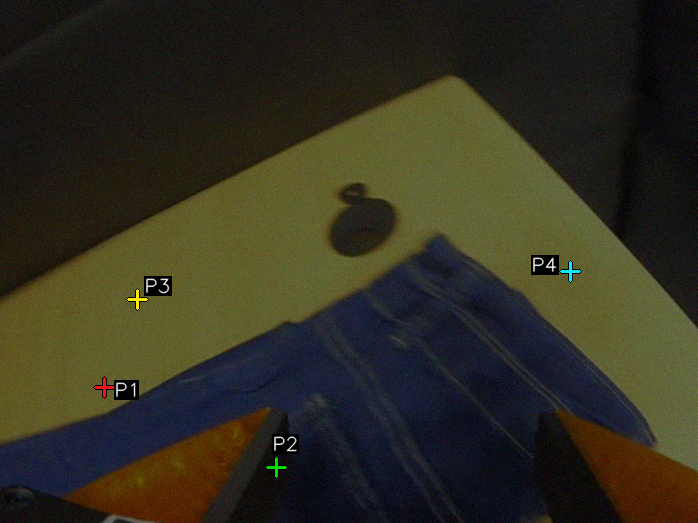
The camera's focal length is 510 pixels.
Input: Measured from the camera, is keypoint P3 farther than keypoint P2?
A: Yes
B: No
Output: A
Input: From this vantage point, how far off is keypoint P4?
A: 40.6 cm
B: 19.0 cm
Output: B
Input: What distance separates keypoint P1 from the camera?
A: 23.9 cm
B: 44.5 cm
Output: A
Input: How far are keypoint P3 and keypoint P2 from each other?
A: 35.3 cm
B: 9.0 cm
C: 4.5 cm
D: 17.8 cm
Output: D
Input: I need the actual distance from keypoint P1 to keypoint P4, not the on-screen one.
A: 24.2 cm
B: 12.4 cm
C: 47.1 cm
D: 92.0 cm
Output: A
